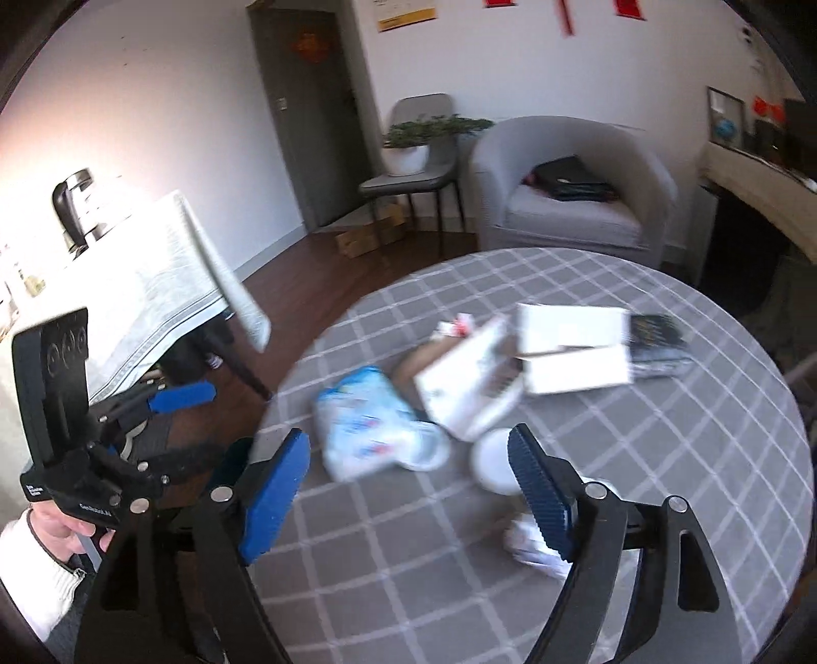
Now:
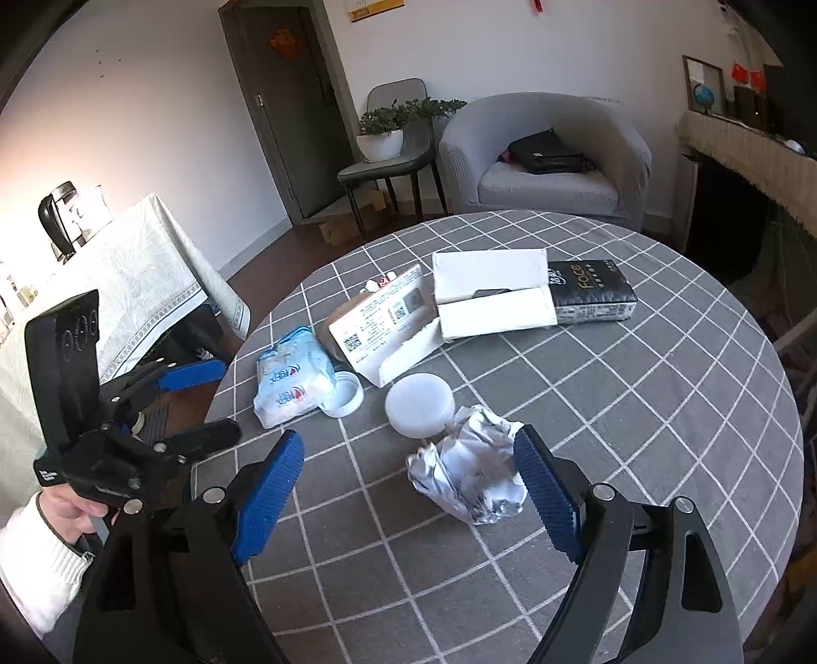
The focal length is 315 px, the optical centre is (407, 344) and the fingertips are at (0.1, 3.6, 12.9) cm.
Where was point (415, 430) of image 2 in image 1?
[506, 488]
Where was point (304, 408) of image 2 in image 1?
[384, 463]
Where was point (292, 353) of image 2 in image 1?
[365, 399]
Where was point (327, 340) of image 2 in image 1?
[404, 387]
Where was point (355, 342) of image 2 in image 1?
[440, 394]
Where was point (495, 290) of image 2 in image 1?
[577, 346]
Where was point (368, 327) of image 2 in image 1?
[454, 378]
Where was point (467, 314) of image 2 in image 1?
[554, 370]
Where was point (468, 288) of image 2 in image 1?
[553, 343]
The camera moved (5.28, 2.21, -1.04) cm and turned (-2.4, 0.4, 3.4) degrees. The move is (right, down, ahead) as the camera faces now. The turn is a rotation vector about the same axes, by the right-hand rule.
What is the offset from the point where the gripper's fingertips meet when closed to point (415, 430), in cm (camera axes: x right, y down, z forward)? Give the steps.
Match in image 1: (506, 488)
Lens distortion: too large to triangulate
Depth: about 16.6 cm
Right of the camera: about 0.4 cm
Down from the camera: about 4.7 cm
Offset = (right, down, depth) - fingertips = (0.4, 4.7, 16.6) - (0.1, 3.6, 12.9) = (0.3, 1.1, 3.7) cm
Between the fingers? no
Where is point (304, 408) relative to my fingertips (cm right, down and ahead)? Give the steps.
Match in image 1: (384, 463)
Lens distortion: small
Corrected for the turn = (384, 463) rotated by (2.4, -0.4, -3.4) degrees = (389, 449)
Disparity in x = 389 - 304 = 85 px
Pixels from centre = 389 - 407 = -18 px
Depth = (focal length * move right - pixels from centre * move ahead) / disparity = (315 * 5.28 - (-18) * (-1.04)) / 85 = (1663.2 - 18.72) / 85 = 1644.48 / 85 = 19.3 cm
Right of the camera: about -6.7 cm
Down from the camera: about 4.2 cm
Offset = (right, down, depth) - fingertips = (-6.7, 4.2, 19.3) - (0.1, 3.6, 12.9) = (-6.8, 0.6, 6.4) cm
Between the fingers? no
